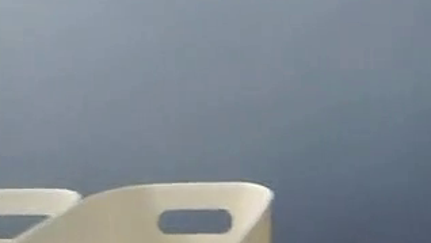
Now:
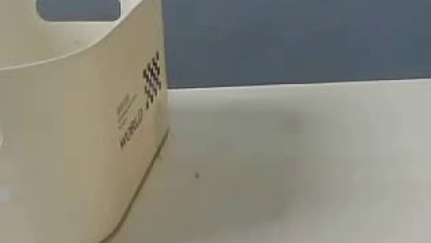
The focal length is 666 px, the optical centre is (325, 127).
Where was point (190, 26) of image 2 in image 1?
[291, 228]
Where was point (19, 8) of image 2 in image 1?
[143, 225]
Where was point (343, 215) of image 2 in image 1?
out of view
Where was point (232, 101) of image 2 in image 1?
out of view
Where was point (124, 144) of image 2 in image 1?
out of view
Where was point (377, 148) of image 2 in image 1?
out of view
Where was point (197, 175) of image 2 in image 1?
out of view
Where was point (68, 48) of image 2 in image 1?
out of view
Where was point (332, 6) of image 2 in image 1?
[428, 208]
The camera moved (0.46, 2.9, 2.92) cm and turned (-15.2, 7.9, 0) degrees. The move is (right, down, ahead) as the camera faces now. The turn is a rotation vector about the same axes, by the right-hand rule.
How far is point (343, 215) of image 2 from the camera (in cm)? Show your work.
Match in image 1: out of view, so can't triangulate
Depth by eye: about 50.1 cm
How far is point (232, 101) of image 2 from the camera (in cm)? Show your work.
Match in image 1: out of view, so can't triangulate
Depth by eye: about 69.0 cm
